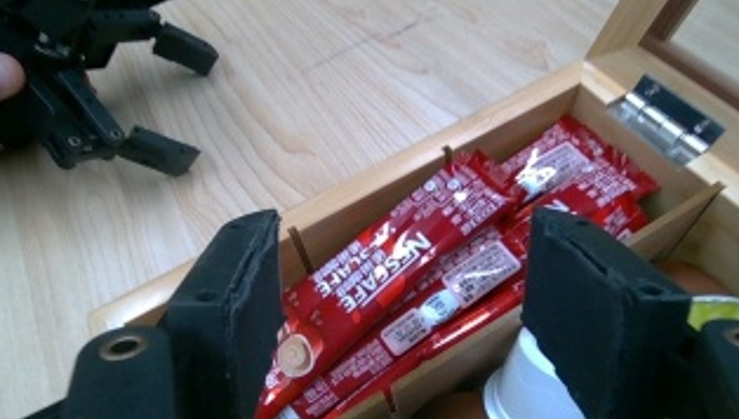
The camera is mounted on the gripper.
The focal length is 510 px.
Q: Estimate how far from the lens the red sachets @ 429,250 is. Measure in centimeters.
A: I'd estimate 18.0 centimeters.
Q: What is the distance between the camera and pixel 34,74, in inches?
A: Approximately 10.3 inches.
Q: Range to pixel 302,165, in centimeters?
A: Approximately 30.7 centimeters.
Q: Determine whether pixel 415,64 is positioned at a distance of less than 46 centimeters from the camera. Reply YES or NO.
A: YES
